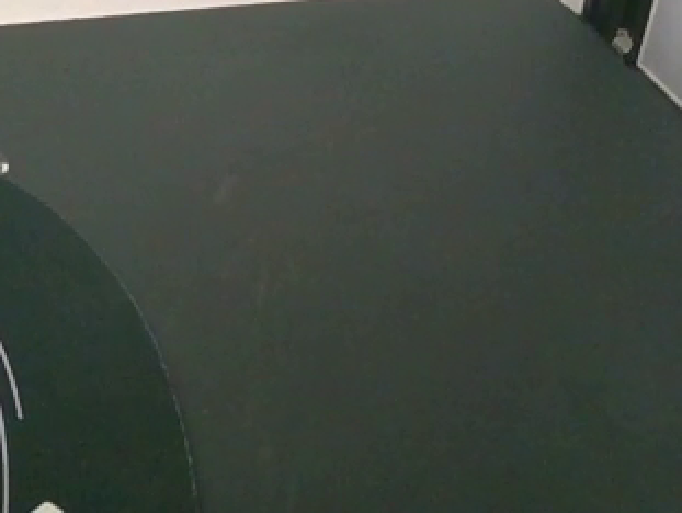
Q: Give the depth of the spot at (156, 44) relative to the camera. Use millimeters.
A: 444 mm, roughly.
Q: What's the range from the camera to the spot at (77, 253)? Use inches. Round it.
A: Roughly 12 in from the viewpoint.
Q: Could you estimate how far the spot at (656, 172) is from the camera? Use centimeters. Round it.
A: Its depth is about 37 cm.
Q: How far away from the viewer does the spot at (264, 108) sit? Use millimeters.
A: It's about 398 mm away.
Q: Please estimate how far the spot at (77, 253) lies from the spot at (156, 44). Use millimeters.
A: I get 170 mm.
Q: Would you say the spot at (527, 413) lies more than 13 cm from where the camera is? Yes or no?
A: Yes.
